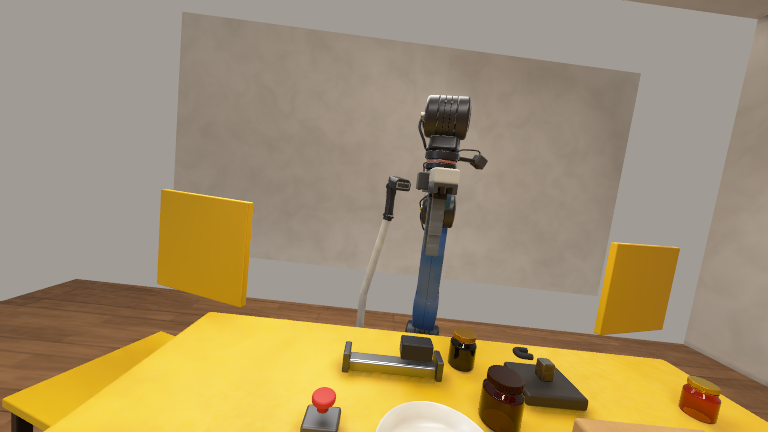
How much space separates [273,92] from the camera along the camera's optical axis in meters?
3.89

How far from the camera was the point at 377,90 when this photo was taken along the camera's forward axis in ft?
12.83

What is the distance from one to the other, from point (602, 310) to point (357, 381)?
1.17 metres

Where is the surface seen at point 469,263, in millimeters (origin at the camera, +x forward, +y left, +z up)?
(4167, -1267, -704)

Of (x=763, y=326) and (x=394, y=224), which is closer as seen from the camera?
(x=763, y=326)

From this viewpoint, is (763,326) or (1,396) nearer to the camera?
(1,396)

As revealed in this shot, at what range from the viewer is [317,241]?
4098 millimetres

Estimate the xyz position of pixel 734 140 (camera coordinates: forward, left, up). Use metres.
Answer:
(2.674, -3.334, 0.718)

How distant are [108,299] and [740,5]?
606.4 centimetres

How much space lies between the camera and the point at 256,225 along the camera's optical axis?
4061mm

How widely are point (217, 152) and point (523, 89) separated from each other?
4.39m

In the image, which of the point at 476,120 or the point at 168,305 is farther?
the point at 476,120

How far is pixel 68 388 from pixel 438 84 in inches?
166.66

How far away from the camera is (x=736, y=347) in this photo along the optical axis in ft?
8.16

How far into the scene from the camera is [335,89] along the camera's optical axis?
3.90m

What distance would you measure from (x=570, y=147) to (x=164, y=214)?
468.9 centimetres

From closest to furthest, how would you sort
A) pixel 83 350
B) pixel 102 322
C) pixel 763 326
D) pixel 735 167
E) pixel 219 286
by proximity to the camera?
pixel 219 286, pixel 83 350, pixel 102 322, pixel 763 326, pixel 735 167

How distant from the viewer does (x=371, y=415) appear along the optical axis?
61.2 centimetres

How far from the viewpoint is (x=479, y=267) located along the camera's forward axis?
4175 millimetres

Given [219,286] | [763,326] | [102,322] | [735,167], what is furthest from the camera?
[735,167]

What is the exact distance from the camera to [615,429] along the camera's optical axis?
0.47m

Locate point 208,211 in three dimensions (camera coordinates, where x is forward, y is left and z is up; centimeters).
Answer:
(112.9, 70.5, 1.8)

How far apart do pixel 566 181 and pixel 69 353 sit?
17.403 ft
